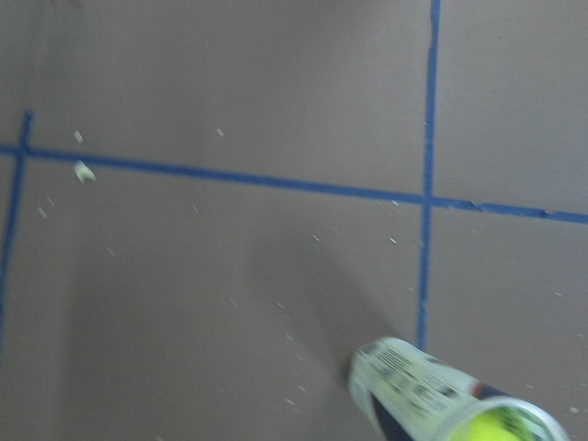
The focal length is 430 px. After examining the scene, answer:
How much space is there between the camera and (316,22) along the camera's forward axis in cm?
44.2

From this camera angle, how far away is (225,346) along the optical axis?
407 millimetres

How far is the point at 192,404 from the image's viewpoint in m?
0.400

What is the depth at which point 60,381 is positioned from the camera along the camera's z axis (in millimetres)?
393

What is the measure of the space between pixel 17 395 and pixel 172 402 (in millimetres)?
140

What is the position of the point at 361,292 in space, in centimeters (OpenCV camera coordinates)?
(6.7, 6.9, 42.1)

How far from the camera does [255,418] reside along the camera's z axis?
40.3cm

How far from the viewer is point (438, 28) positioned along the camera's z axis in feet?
1.480

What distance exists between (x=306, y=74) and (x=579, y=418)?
17.48 inches

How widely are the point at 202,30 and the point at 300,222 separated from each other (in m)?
0.219

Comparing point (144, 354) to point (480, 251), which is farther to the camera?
point (480, 251)

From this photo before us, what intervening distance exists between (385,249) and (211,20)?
11.46 inches

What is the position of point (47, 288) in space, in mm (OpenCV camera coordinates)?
(-232, 63, 401)

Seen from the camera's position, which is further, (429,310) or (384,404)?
(429,310)

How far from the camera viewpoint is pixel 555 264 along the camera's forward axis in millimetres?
438

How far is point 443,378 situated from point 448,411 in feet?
0.103

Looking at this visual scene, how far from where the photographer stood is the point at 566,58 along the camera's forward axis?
46.0 centimetres

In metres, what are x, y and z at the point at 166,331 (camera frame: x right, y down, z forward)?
(-0.121, 0.103, 0.405)

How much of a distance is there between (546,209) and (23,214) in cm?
52.1

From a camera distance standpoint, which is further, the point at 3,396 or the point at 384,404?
the point at 3,396

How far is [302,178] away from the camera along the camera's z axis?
427 millimetres
